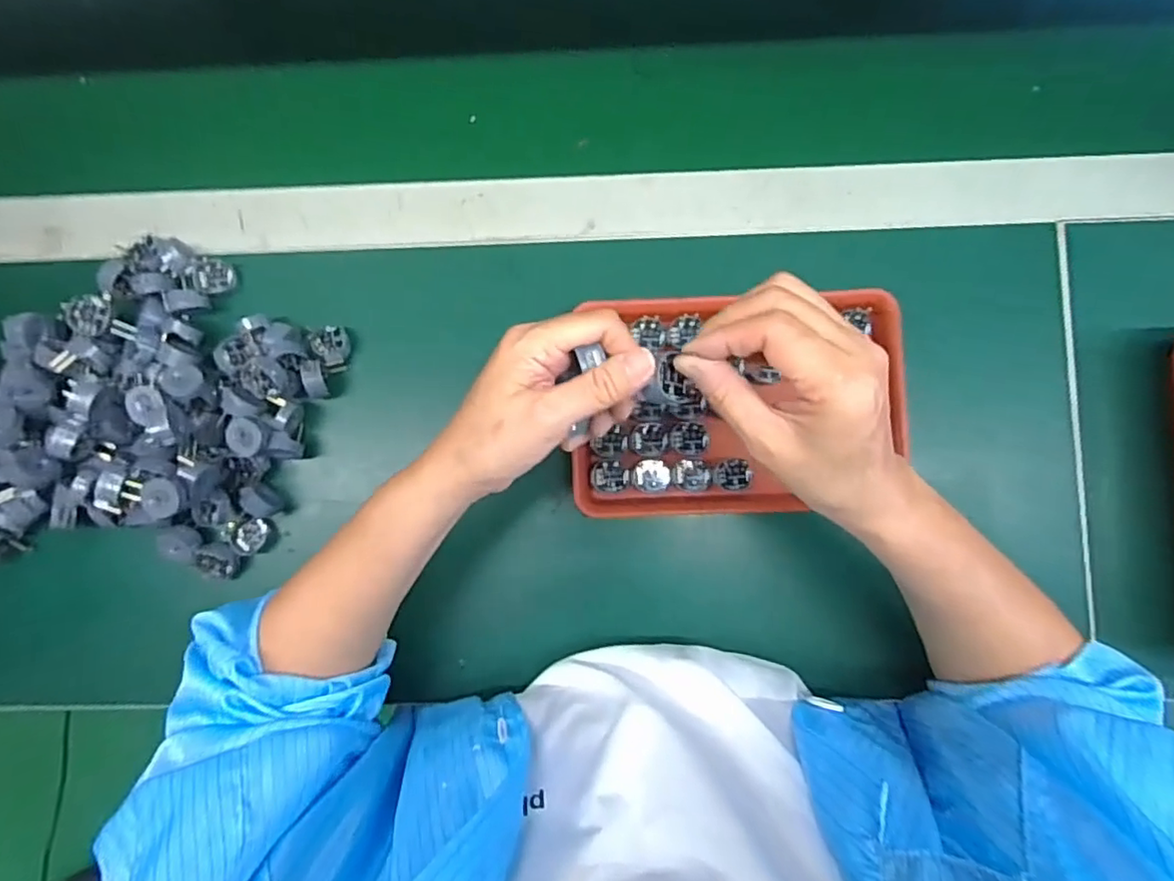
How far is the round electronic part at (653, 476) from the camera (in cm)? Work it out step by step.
Edges: (631, 476), (671, 476)
Physical size ≈ 2.9 cm
Apparent size = 671 - 631 = 40 px
Focal length ≈ 610 px
Distance = focal length * physical size / apparent size = 610 * 2.9 / 40 = 44.2 cm
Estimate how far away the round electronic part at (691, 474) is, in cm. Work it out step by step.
Edges: (671, 475), (711, 475)
Physical size ≈ 2.9 cm
Apparent size = 711 - 671 = 40 px
Distance = focal length * physical size / apparent size = 610 * 2.9 / 40 = 44.2 cm
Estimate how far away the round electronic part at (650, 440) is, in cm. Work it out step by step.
Edges: (628, 440), (667, 440)
Physical size ≈ 2.9 cm
Apparent size = 667 - 628 = 39 px
Distance = focal length * physical size / apparent size = 610 * 2.9 / 39 = 45.4 cm
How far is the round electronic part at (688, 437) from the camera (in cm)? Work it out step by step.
Edges: (667, 438), (709, 438)
Physical size ≈ 3.1 cm
Apparent size = 709 - 667 = 42 px
Distance = focal length * physical size / apparent size = 610 * 3.1 / 42 = 45.0 cm
